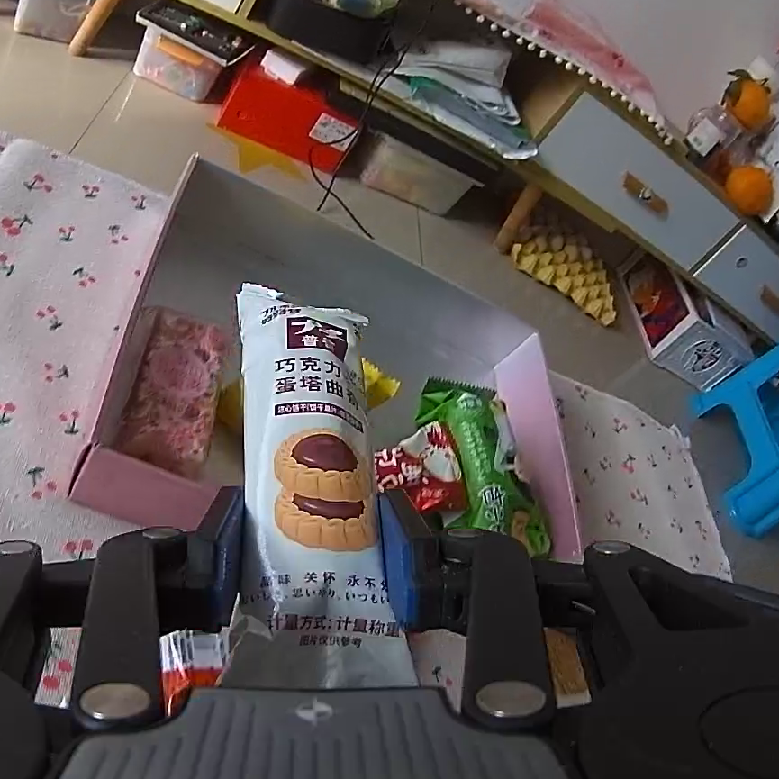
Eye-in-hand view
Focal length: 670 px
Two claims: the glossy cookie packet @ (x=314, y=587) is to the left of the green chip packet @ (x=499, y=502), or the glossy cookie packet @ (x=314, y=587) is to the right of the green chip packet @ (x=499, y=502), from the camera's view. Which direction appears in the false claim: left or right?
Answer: Right.
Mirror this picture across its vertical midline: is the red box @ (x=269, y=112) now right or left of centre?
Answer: Right.
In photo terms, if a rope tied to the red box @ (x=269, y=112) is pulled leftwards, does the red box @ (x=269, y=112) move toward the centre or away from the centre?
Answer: Away from the centre.
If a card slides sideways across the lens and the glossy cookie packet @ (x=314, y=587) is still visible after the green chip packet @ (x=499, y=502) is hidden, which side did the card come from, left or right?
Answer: Right.
